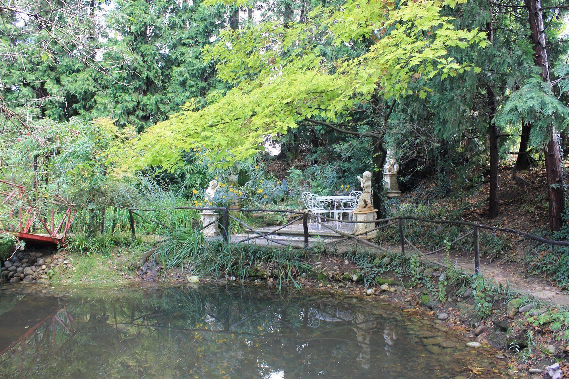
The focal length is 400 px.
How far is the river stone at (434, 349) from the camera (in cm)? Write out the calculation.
Edge pixels: (426, 345), (441, 353)
True span ≈ 18.5 cm
Span in the image = √((441 - 426)² + (353 - 345)²) = 17 px
Distance from the camera = focal length · true span / span in the image = 400 · 18.5 / 17 = 435.3 cm
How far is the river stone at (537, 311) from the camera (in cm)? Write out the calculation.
Edge pixels: (529, 313), (547, 311)
True span ≈ 18.7 cm
Span in the image = √((547 - 529)² + (313 - 311)²) = 18 px
Distance from the camera = focal length · true span / span in the image = 400 · 18.7 / 18 = 415.6 cm
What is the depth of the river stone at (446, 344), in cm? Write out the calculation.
Edge pixels: (439, 344), (456, 344)
True span ≈ 19.5 cm
Span in the image = 456 - 439 = 17 px
Distance from the camera = focal length · true span / span in the image = 400 · 19.5 / 17 = 458.8 cm
